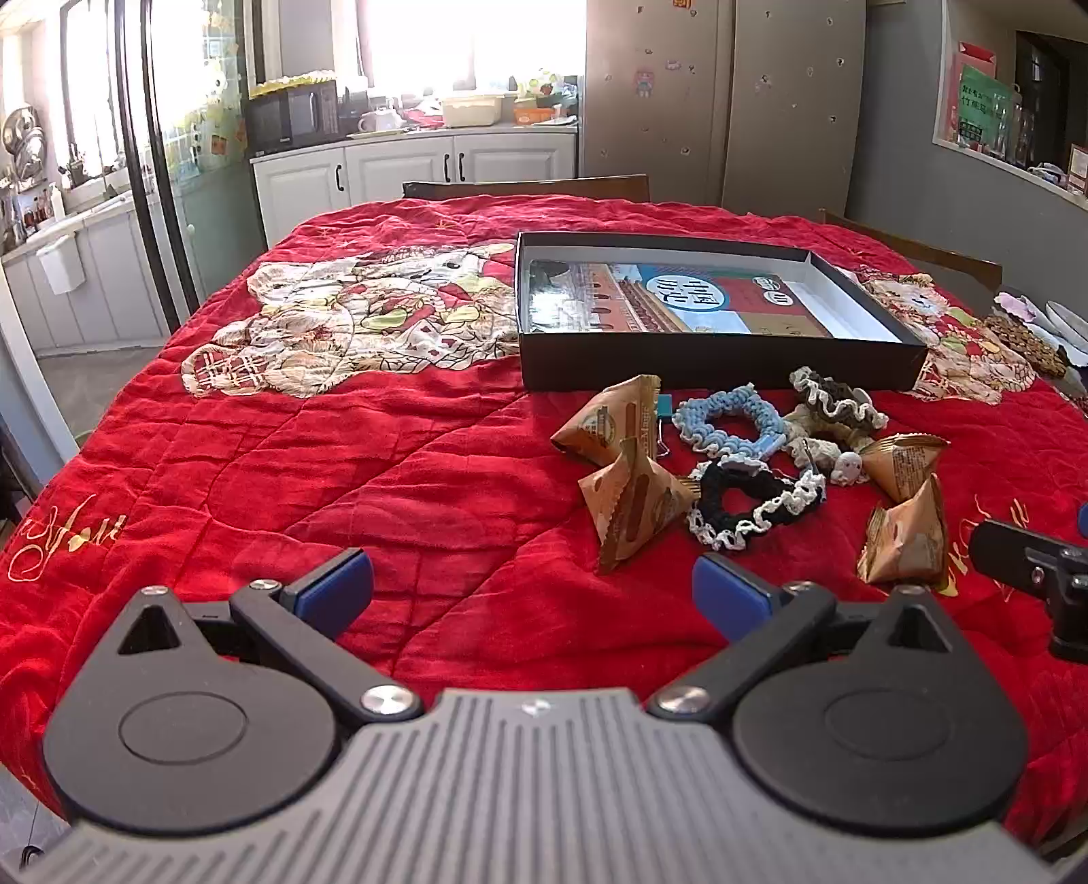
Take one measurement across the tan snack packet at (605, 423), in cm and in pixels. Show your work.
Real size ≈ 5.6 cm
Endpoints: (552, 436), (656, 412)
Size in pixels = sqrt((656 - 552)^2 + (436 - 412)^2) = 107 px
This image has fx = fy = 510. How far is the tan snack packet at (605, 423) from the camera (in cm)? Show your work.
Depth = focal length * real size / size in pixels = 510 * 5.6 / 107 = 26.7 cm
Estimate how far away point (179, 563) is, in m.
0.205
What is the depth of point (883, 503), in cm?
23.8
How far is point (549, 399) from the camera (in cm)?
31.9
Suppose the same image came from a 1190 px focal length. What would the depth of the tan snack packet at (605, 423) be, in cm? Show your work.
Depth = focal length * real size / size in pixels = 1190 * 5.6 / 107 = 62.3 cm
